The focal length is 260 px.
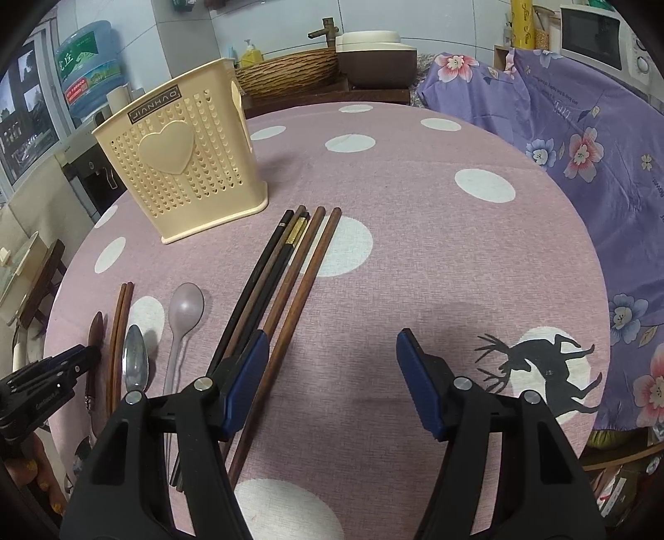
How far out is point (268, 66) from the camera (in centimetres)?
57.4

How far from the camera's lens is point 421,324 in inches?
5.74

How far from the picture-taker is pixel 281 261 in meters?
0.19

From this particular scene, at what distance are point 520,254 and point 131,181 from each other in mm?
351

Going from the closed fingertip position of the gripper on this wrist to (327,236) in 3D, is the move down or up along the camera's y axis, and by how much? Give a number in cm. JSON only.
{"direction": "up", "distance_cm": 6.2}

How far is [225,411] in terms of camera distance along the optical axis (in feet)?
0.20

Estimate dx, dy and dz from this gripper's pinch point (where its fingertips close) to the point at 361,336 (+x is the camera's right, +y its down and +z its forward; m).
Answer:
(0.016, 0.004, 0.018)

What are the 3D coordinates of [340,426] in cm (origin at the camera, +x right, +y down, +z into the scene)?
(0.4, 8.2, 11.4)

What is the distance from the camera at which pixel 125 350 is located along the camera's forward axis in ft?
0.45

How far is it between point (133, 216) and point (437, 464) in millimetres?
477

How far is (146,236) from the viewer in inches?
10.41

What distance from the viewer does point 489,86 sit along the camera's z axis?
478mm

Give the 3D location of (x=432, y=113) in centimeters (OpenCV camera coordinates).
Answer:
(19.3, -29.9, 40.1)

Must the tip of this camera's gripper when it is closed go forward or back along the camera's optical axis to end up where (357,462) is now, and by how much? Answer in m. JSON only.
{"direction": "back", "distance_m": 0.029}

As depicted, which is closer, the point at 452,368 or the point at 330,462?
the point at 330,462

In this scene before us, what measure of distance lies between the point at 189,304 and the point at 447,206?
0.23 m

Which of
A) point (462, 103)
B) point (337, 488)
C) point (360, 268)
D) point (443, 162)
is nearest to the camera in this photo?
point (337, 488)

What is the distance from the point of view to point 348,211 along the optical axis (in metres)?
0.23

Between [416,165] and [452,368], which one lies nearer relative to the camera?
[452,368]

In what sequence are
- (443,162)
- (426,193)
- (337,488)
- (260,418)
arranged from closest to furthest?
(337,488), (260,418), (426,193), (443,162)

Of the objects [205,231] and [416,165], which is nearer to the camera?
[205,231]

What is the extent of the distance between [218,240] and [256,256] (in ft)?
0.18

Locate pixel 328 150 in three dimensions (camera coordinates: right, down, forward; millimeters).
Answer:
(-5, -158, 319)

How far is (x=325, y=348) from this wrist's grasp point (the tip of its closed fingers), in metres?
0.02

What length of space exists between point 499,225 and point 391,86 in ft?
2.00

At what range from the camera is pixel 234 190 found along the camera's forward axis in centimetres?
22.3
